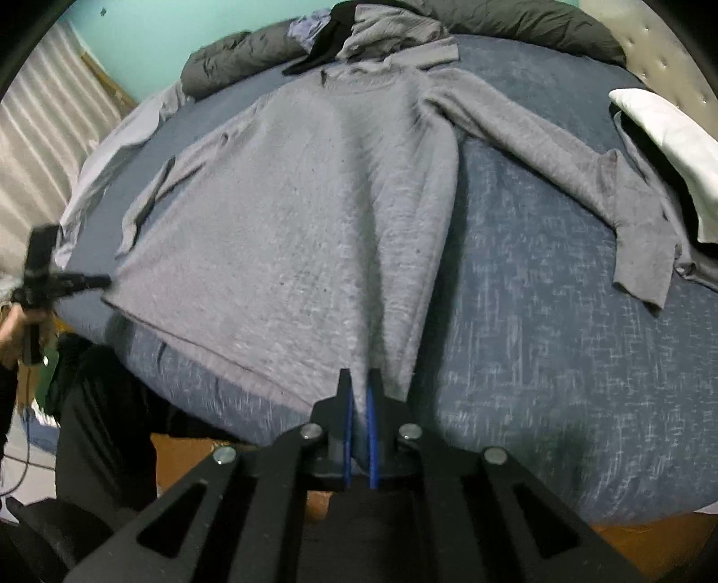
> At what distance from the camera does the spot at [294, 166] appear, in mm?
Approximately 341 mm.
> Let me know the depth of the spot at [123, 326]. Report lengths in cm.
Approximately 33.1 cm.
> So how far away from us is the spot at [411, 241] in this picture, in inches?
Approximately 8.7 in.
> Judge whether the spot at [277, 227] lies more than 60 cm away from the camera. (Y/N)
N.
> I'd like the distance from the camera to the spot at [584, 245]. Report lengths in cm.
Approximately 18.8 cm.
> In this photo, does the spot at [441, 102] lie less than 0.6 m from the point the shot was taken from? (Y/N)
Y.
